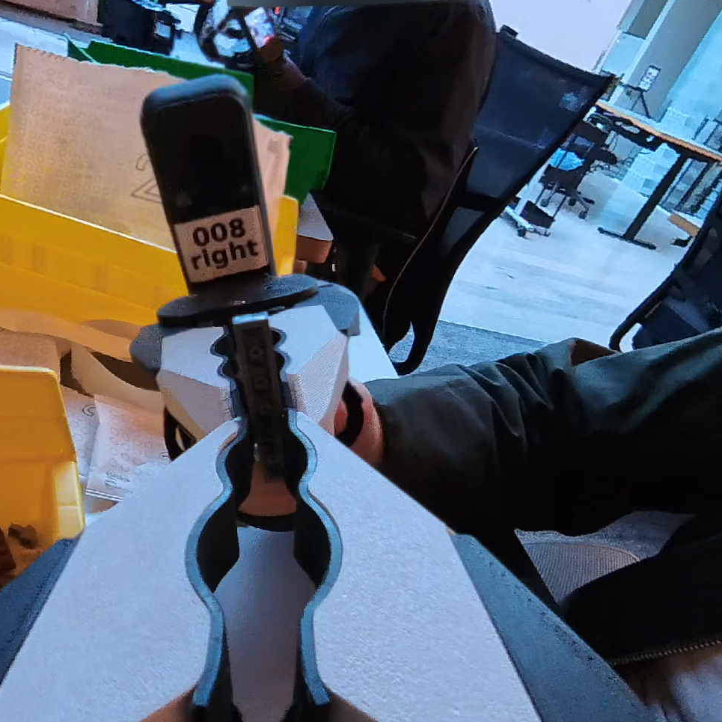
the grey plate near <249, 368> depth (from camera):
136 millimetres
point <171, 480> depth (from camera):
103 millimetres
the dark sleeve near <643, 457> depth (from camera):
432 millimetres
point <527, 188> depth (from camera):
4925 millimetres
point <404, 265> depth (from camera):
1301 millimetres
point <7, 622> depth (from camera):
69 millimetres
